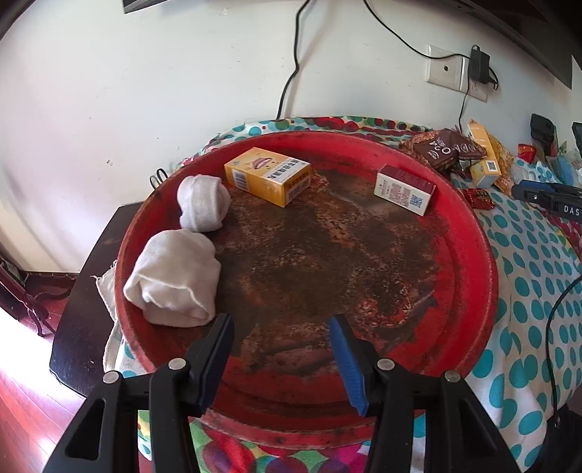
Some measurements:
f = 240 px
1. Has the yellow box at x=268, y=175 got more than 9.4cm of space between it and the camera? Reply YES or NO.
YES.
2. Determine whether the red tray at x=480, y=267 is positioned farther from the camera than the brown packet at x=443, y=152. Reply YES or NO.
NO.
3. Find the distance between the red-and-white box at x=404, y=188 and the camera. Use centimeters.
22.0cm.
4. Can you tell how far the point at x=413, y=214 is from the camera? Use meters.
0.228m.
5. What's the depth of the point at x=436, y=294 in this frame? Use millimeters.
160mm.
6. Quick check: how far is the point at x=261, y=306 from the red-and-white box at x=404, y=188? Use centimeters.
18.1cm.
